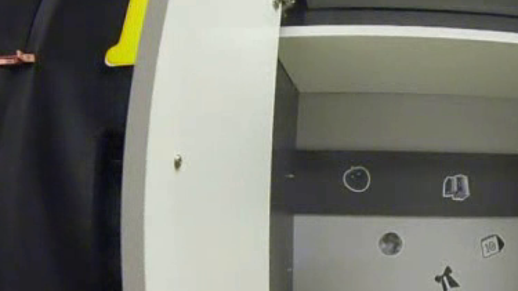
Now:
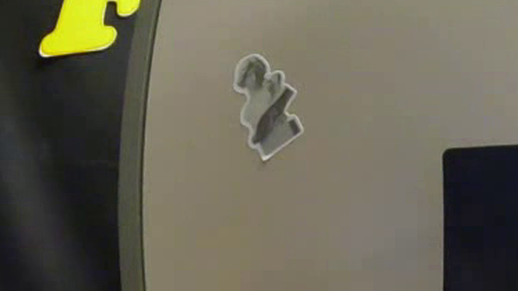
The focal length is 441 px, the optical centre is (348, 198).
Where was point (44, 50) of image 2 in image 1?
[110, 60]
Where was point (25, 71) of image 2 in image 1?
[92, 77]
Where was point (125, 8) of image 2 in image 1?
hidden
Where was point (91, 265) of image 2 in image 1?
hidden
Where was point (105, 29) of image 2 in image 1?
hidden
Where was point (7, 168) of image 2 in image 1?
[74, 162]
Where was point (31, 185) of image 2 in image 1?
[96, 177]
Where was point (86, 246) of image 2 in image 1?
hidden
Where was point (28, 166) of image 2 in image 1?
[94, 160]
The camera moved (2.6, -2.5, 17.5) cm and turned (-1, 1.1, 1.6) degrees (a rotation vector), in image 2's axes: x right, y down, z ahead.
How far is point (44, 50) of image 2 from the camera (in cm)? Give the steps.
In image 1: (110, 60)
Lens distortion: too large to triangulate
Depth by eye ≈ 71.2 cm
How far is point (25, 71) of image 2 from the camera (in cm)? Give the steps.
In image 1: (92, 77)
Lens distortion: too large to triangulate
Depth by eye ≈ 70.1 cm
